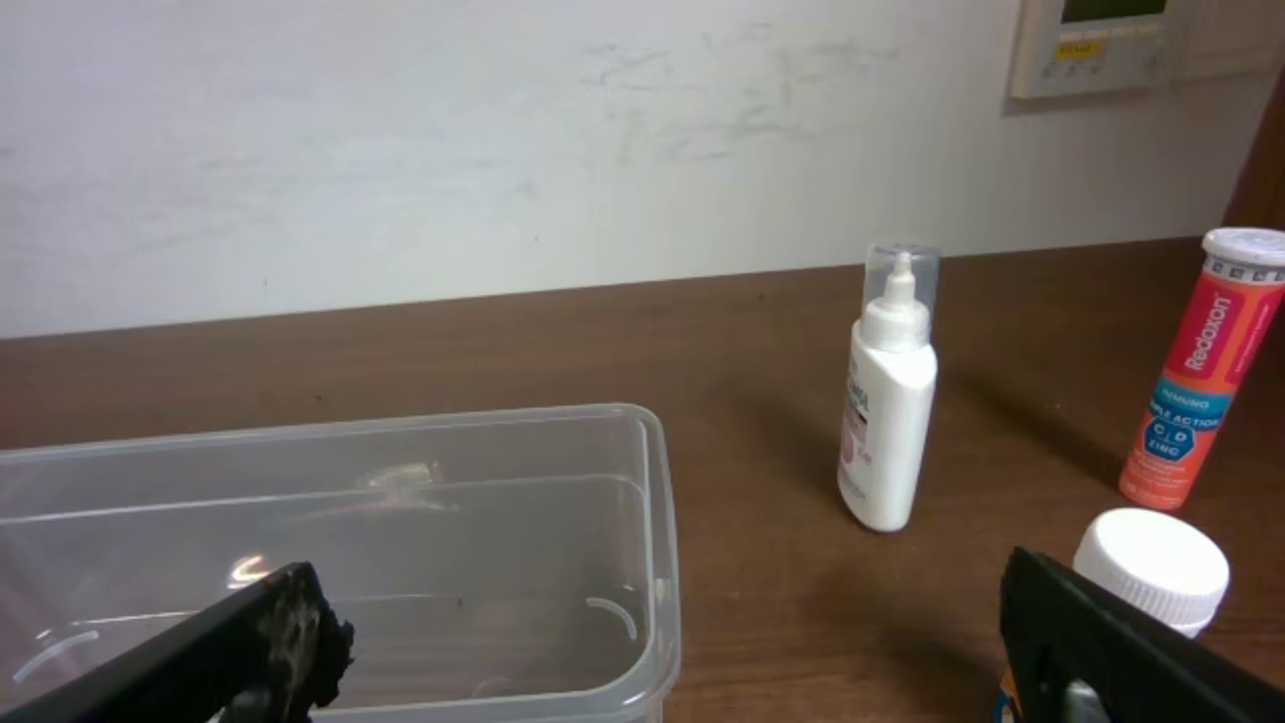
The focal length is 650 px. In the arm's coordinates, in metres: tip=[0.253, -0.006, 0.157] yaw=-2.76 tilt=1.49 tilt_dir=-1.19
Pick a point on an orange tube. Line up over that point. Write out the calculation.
Orange tube: pixel (1199, 372)
Spot straight below the gripper: below the picture
Offset right in the picture ≈ 0.245 m
Offset up in the picture ≈ 0.183 m
Picture right, in the arm's axes = (cos(yaw), sin(yaw)) = (cos(-2.76), sin(-2.76)) = (-0.928, -0.372)
Picture up, in the arm's axes = (-sin(yaw), cos(yaw)) = (0.372, -0.928)
Move = offset right × picture right + offset up × picture up = 0.245 × (-0.928, -0.372) + 0.183 × (0.372, -0.928) = (-0.159, -0.261) m
Goal = tip + move = (0.253, -0.006) + (-0.159, -0.261) = (0.094, -0.267) m
Length of the move = √((-0.159)² + (-0.261)²) = 0.306 m
Lined up to begin with (within 0.02 m)? 0.306 ≥ 0.02, so no
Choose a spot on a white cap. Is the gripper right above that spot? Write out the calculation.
White cap: pixel (1151, 569)
Spot straight below the gripper: below the picture
Offset right in the picture ≈ 0.126 m
Offset up in the picture ≈ 0.051 m
Picture right, in the arm's axes = (cos(yaw), sin(yaw)) = (cos(-2.76), sin(-2.76)) = (-0.928, -0.372)
Picture up, in the arm's axes = (-sin(yaw), cos(yaw)) = (0.372, -0.928)
Move = offset right × picture right + offset up × picture up = 0.126 × (-0.928, -0.372) + 0.051 × (0.372, -0.928) = (-0.098, -0.094) m
Goal = tip + move = (0.253, -0.006) + (-0.098, -0.094) = (0.155, -0.100) m
Length of the move = √((-0.098)² + (-0.094)²) = 0.136 m
Lined up (within 0.02 m)? 0.136 ≥ 0.02, so no
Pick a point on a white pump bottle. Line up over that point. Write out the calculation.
White pump bottle: pixel (890, 410)
Spot straight below the gripper: below the picture
Offset right in the picture ≈ 0.105 m
Offset up in the picture ≈ 0.173 m
Picture right, in the arm's axes = (cos(yaw), sin(yaw)) = (cos(-2.76), sin(-2.76)) = (-0.928, -0.372)
Picture up, in the arm's axes = (-sin(yaw), cos(yaw)) = (0.372, -0.928)
Move = offset right × picture right + offset up × picture up = 0.105 × (-0.928, -0.372) + 0.173 × (0.372, -0.928) = (-0.033, -0.200) m
Goal = tip + move = (0.253, -0.006) + (-0.033, -0.200) = (0.220, -0.206) m
Length of the move = √((-0.033)² + (-0.200)²) = 0.203 m
Lined up to begin with (within 0.02 m)? 0.203 ≥ 0.02, so no
